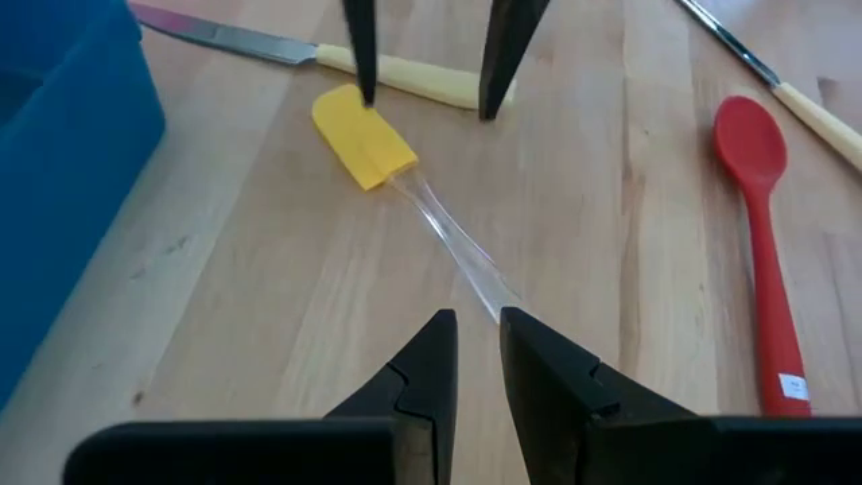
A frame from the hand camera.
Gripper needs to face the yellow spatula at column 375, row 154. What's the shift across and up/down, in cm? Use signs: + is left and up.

[4.0, 2.5]

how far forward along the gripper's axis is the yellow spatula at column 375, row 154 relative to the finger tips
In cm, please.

12.1

